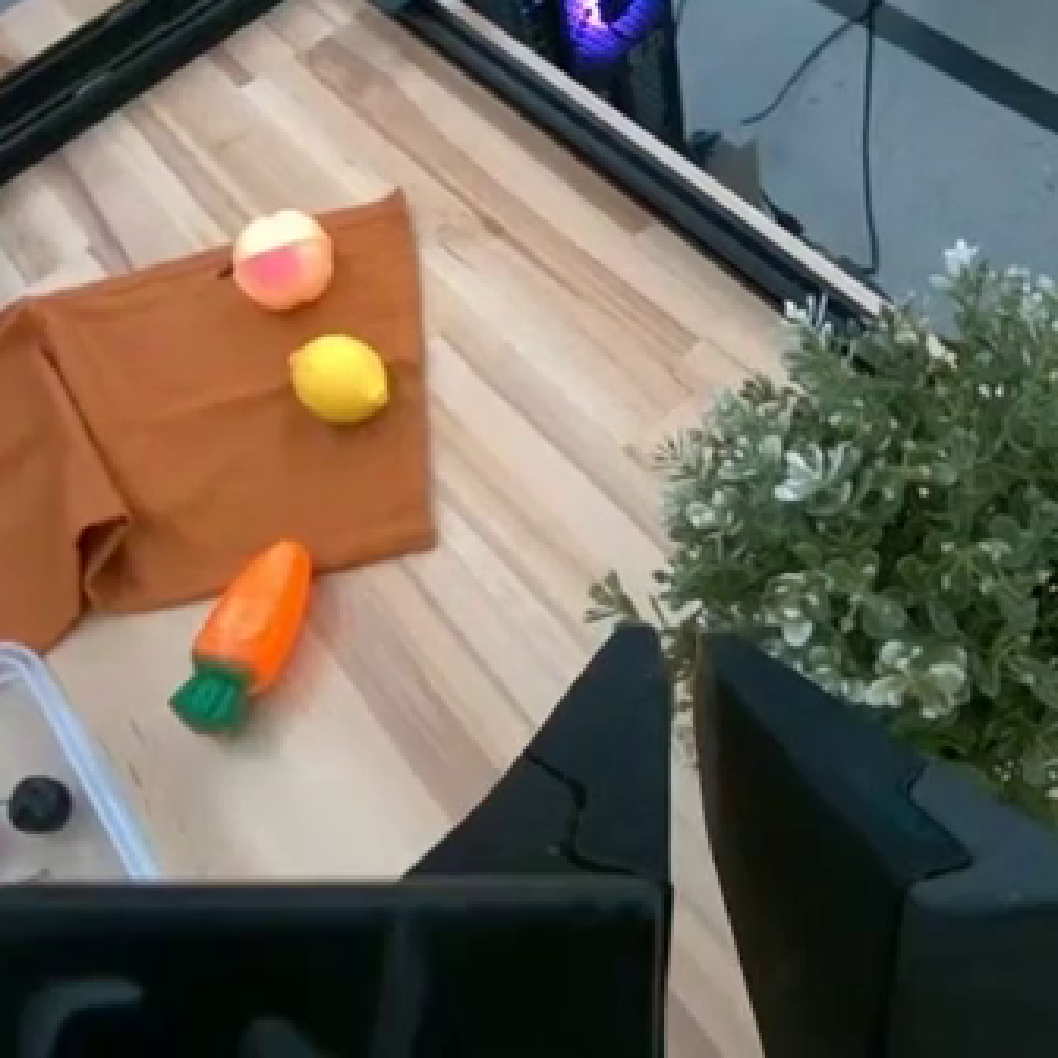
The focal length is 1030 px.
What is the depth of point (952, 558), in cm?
23.2
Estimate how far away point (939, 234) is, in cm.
153.5
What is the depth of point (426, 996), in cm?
3.7
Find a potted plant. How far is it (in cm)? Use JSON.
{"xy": [984, 521], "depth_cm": 24.1}
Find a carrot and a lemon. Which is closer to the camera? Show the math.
Carrot: pixel (256, 618), depth ≈ 44.9 cm
Lemon: pixel (332, 366), depth ≈ 50.1 cm
Comparison: 44.9 < 50.1
Answer: carrot
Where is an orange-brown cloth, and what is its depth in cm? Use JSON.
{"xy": [96, 455], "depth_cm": 51.1}
